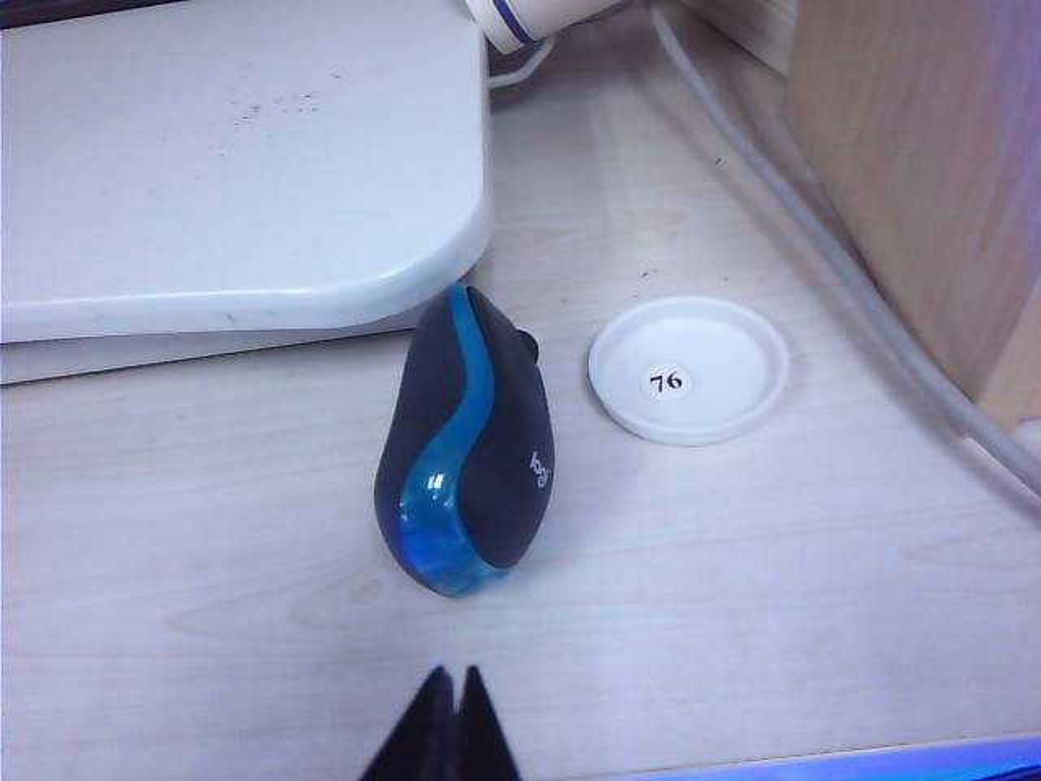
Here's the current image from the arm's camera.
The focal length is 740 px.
I'm curious how wide the mouse is. Tell me briefly.
About 4.6cm across.
I'd like the real length of the mouse, please. Tell me briefly.
That's around 7.9cm.
How far back from the lens is the mouse? Tell me briefly.
The mouse sits about 18.5cm away.
